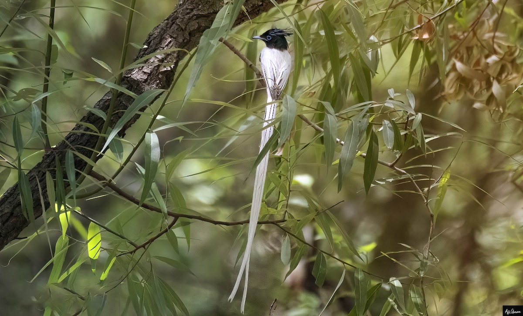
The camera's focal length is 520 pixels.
Can you tell how far the thin twig at pixel 169,212 is from the camera in inches? Just the number.
Answer: 29.7
What's the depth to the surface at 486,266 in inches? Just the number.
Answer: 43.0
Quick sanity check: the surface at 375,233 more than 20 inches out from the camera? (yes/no)
Answer: Yes
More than 20 inches between the camera and the surface at 507,20? (yes/no)
Answer: Yes
depth from camera for the surface at 376,238
Answer in inches. Just the number.
Answer: 43.6
